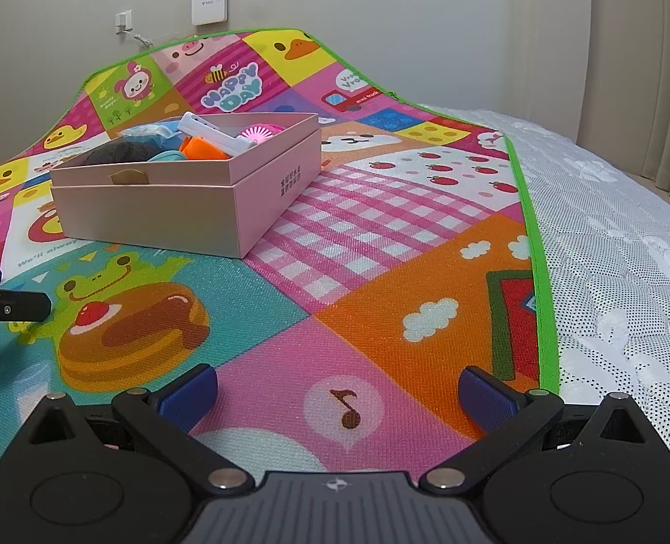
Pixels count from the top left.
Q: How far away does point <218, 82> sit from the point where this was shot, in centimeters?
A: Depth: 73.1 centimeters.
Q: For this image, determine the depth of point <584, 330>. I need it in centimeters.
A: I'd estimate 18.2 centimeters.
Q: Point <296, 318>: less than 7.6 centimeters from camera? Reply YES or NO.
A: NO.
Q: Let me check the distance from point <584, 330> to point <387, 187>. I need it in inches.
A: I'd say 8.7 inches.
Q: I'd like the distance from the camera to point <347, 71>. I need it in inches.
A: Point <347, 71> sits about 29.8 inches away.
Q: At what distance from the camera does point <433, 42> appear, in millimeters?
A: I'd estimate 1081 millimeters.
